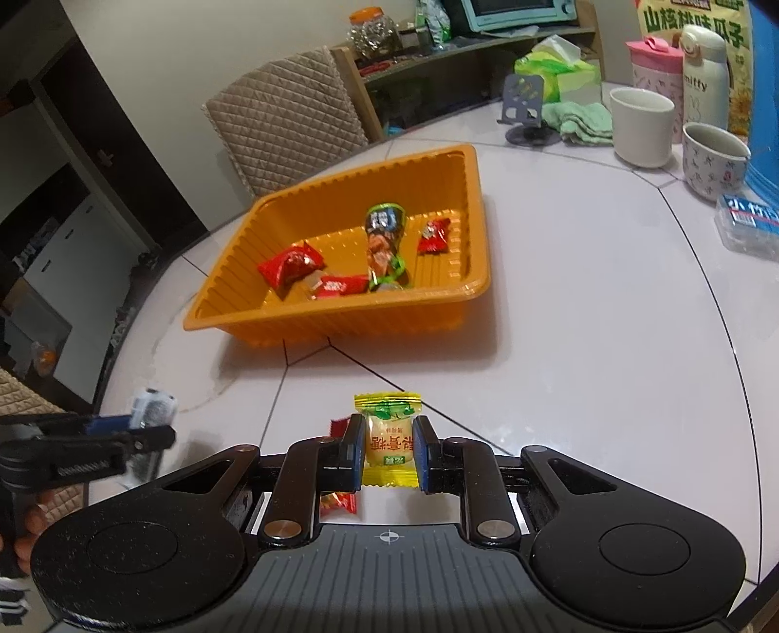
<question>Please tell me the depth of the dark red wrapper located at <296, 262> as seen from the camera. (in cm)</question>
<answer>37.6 cm.</answer>
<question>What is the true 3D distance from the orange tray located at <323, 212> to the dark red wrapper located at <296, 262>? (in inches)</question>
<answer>3.3 in.</answer>
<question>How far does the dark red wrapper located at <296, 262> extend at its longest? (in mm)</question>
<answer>64 mm.</answer>
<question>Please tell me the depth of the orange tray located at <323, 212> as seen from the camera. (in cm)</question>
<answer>41.5 cm.</answer>
